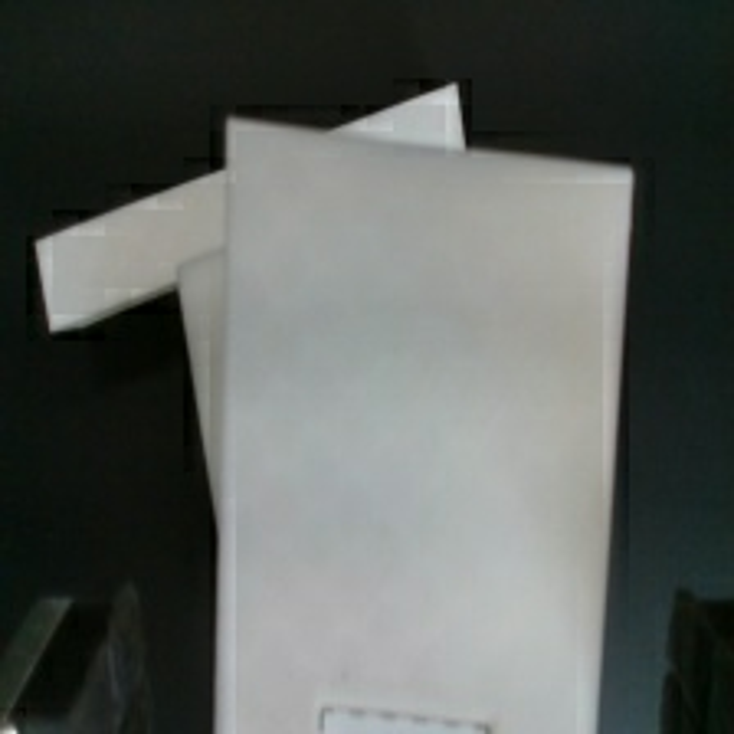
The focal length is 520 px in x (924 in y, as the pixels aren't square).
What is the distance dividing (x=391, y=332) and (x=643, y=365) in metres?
0.224

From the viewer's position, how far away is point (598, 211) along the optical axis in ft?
0.242

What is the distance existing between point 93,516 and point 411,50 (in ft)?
0.610

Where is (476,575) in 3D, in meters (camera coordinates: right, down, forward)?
(0.015, 0.017, 0.074)

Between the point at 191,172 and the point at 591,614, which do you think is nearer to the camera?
the point at 591,614

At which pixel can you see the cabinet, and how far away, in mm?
(427, 427), 72 mm

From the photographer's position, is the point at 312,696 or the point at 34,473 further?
the point at 34,473

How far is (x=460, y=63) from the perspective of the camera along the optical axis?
0.239 meters

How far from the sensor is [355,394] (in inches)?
2.82

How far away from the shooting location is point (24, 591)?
23.2 centimetres

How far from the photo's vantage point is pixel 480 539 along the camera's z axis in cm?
7.4

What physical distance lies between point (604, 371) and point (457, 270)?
0.93 inches

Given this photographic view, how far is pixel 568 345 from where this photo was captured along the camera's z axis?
0.074m

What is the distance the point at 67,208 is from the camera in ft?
0.735

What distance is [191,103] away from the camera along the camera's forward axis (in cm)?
22.9

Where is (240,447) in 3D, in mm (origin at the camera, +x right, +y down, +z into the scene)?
(-18, 7, 71)

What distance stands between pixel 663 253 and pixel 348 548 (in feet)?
0.769
